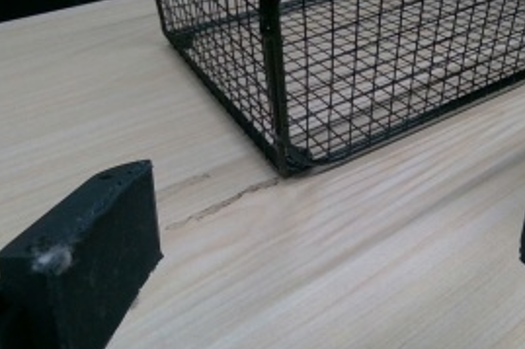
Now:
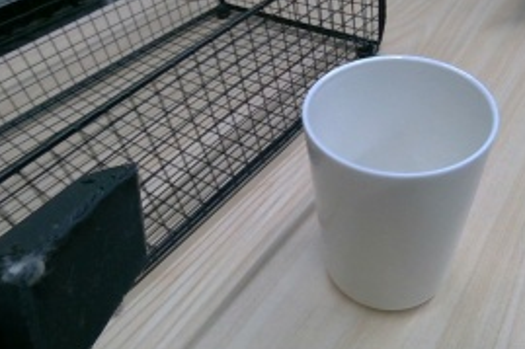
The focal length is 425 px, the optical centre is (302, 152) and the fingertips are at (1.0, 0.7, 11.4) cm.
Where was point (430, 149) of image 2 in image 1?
out of view
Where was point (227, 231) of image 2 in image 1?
[452, 139]
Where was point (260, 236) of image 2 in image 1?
[490, 151]
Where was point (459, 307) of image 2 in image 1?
out of view
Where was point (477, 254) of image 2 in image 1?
out of view
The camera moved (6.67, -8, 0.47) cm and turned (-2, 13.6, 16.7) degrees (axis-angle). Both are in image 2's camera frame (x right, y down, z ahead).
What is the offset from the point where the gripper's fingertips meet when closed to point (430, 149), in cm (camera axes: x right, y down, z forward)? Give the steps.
Same point in image 1: out of view, so can't triangulate
Depth by eye ≈ 20.6 cm
Right of the camera = (x − centre x) × depth ÷ focal length = (430 − 302) × 20.6 ÷ 425 = 6.2 cm
Down from the camera = (y − centre y) × depth ÷ focal length = (149 − 152) × 20.6 ÷ 425 = -0.1 cm
From the fingertips = (right, down, depth) − fingertips = (6.2, -0.1, 20.6) − (1.0, 0.7, 11.4) = (5.2, -0.8, 9.2) cm
Between the fingers? no
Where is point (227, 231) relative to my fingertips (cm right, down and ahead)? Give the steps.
Same point in image 1: (452, 139)
Lens distortion: small
Without the rotation = (452, 139) rotated by (2, -13.6, -16.7) degrees = (336, 99)
Shift in y = 99 − 231 = -132 px
Pixels from centre = 99 − 152 = -53 px
Depth = (focal length × move down − pixels from centre × move ahead) ÷ shift = (425 × (-8) − (-53) × 0.47) ÷ (-132) = (-3400 − (-24.91)) ÷ (-132) = -3375.09 ÷ (-132) = 25.6 cm
Right of the camera = (x − centre x) × depth ÷ focal length = (227 − 302) × 25.6 ÷ 425 = -4.5 cm
Down from the camera = (y − centre y) × depth ÷ focal length = (231 − 152) × 25.6 ÷ 425 = 4.8 cm
From the fingertips = (right, down, depth) − fingertips = (-4.5, 4.8, 25.6) − (1.0, 0.7, 11.4) = (-5.5, 4.1, 14.2) cm
Between the fingers? no
